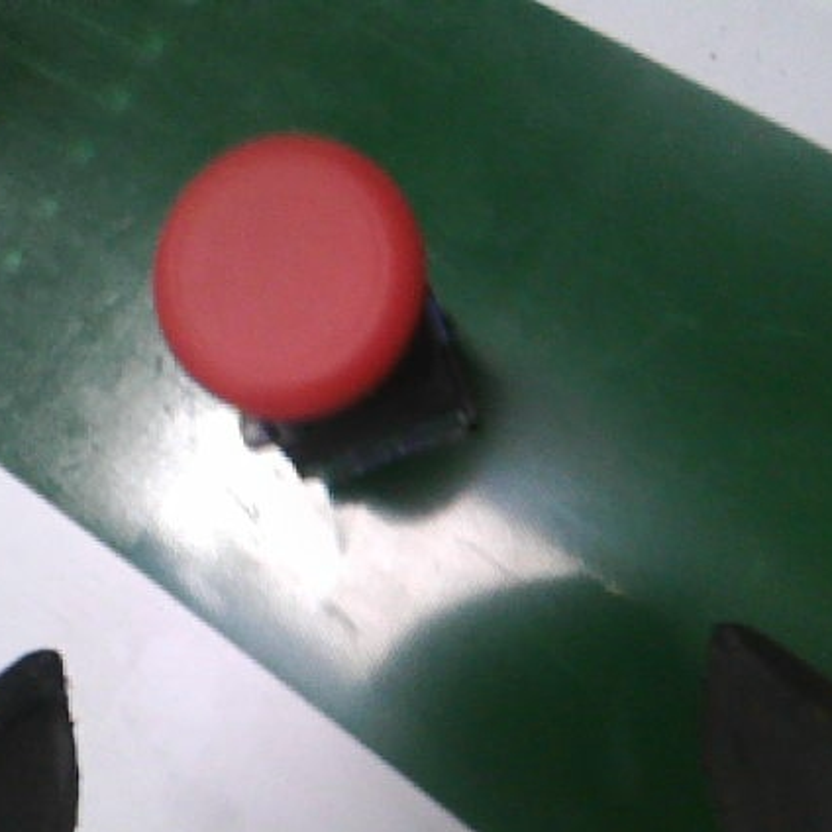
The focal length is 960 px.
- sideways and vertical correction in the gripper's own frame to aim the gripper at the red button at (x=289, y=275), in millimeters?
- Move the gripper 14 mm to the left and 49 mm up.
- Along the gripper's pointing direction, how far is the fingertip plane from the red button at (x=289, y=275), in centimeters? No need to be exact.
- 2 cm more.
